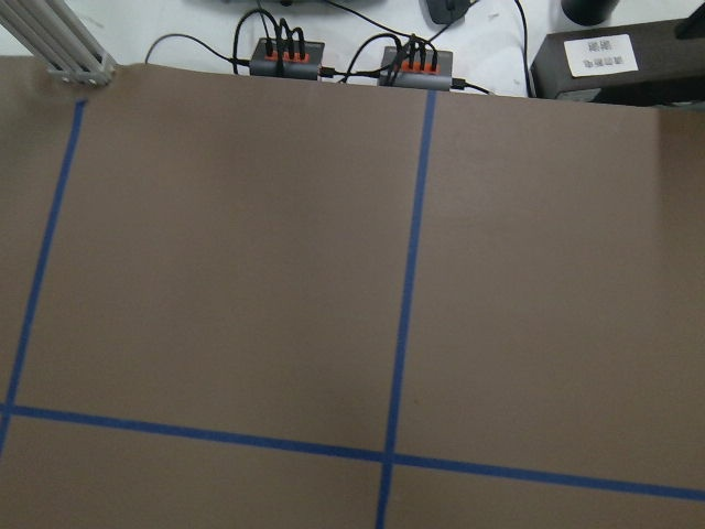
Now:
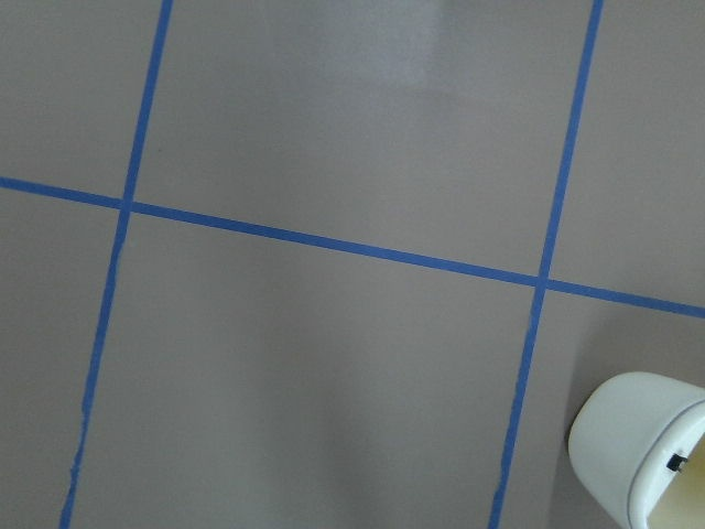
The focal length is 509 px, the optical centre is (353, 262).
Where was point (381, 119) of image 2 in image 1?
[620, 355]
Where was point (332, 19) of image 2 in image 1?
[559, 267]
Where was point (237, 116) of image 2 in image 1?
[484, 362]
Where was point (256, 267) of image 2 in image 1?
[521, 513]
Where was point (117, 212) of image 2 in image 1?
[380, 465]
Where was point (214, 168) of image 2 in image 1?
[468, 414]
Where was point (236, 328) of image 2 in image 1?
out of view
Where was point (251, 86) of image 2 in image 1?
[494, 334]
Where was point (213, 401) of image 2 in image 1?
out of view
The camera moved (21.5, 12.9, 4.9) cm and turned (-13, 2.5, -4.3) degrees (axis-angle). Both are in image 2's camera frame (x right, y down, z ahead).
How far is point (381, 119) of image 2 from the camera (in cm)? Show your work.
In image 1: (620, 355)
Lens distortion: small
With the camera's turn undone = (620, 355) rotated by (13, -2.5, 4.3) degrees = (584, 256)
Parallax in x = 584 - 381 = 203 px
Pixels from centre = 584 - 353 = 231 px
Depth = (focal length * move right - pixels from centre * move ahead) / parallax = (509 * 21.5 - 231 * 4.9) / 203 = (10943.5 - 1131.9) / 203 = 9811.6 / 203 = 48.3 cm
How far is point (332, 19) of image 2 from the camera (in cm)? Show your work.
In image 1: (559, 267)
Lens distortion: small
With the camera's turn undone = (559, 267) rotated by (13, -2.5, 4.3) degrees = (541, 166)
Parallax in x = 541 - 332 = 209 px
Pixels from centre = 541 - 353 = 188 px
Depth = (focal length * move right - pixels from centre * move ahead) / parallax = (509 * 21.5 - 188 * 4.9) / 209 = (10943.5 - 921.2) / 209 = 10022.3 / 209 = 48.0 cm
